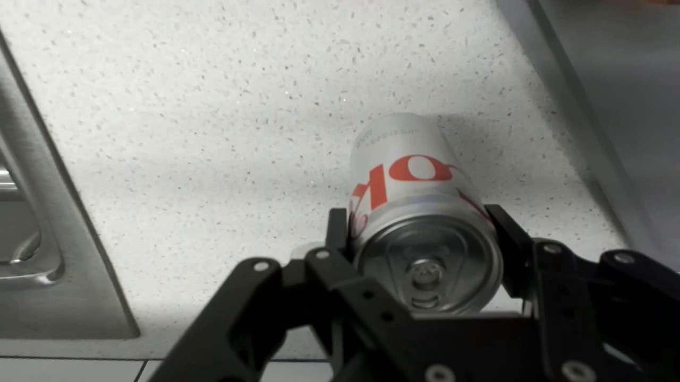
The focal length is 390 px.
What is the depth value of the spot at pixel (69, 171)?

293 millimetres from the camera.

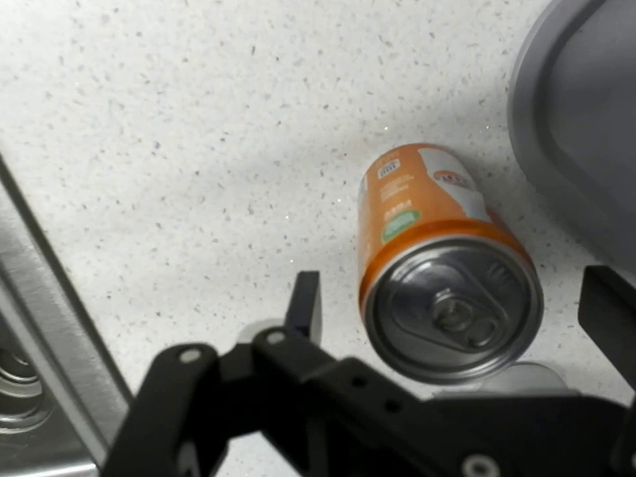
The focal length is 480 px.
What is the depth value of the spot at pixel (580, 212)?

215 millimetres from the camera.

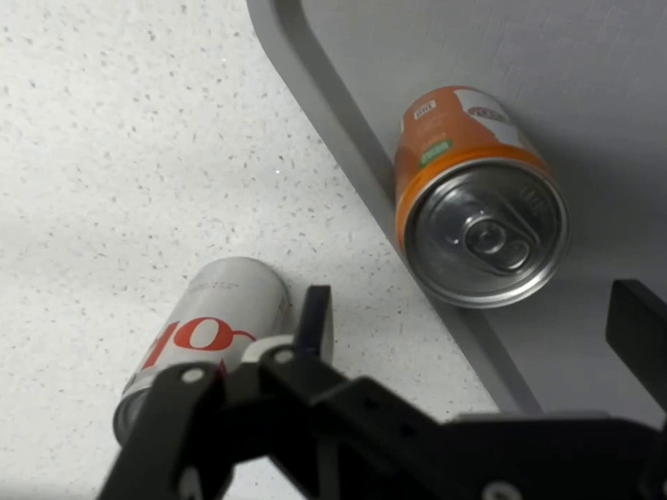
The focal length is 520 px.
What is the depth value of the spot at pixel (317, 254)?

292 millimetres from the camera.

